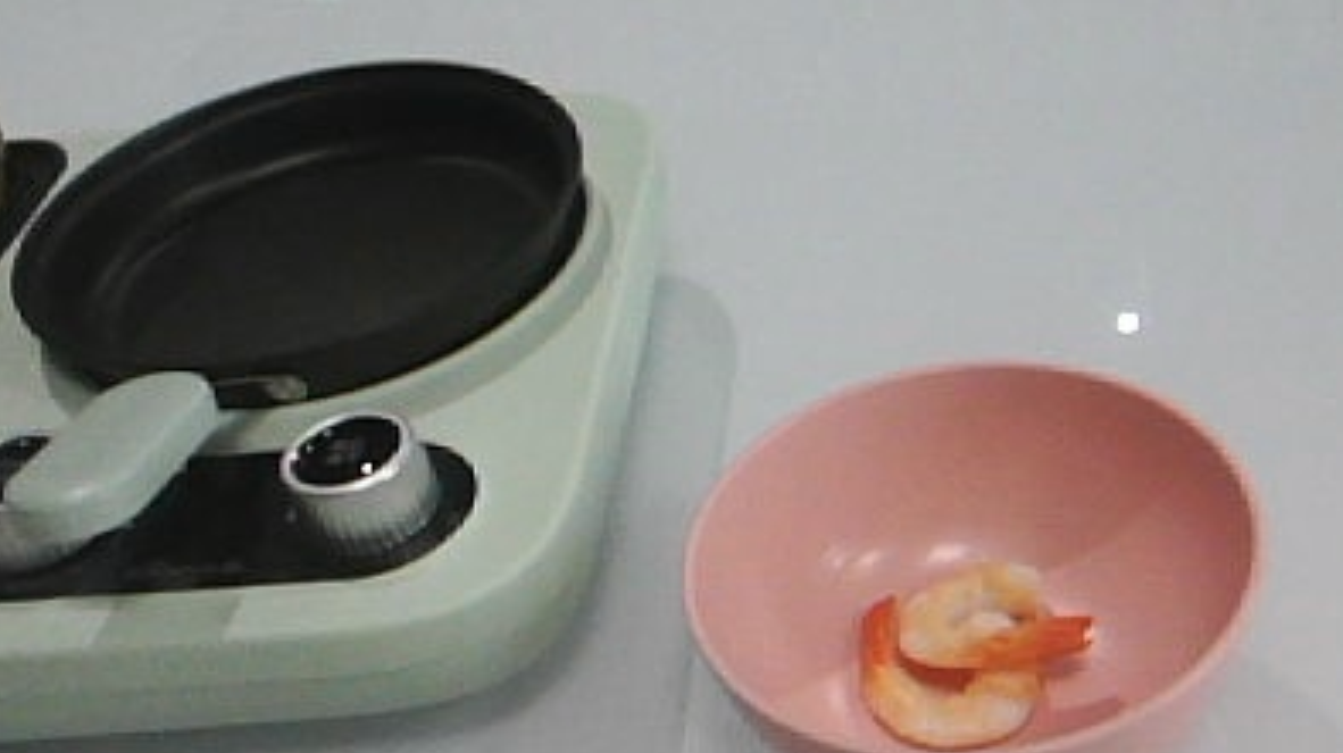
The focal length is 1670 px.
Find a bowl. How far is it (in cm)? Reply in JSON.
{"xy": [911, 475], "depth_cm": 43.0}
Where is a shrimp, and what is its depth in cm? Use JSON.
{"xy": [925, 707], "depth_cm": 40.1}
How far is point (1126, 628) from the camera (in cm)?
40.5
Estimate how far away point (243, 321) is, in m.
0.486
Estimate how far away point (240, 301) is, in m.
0.495
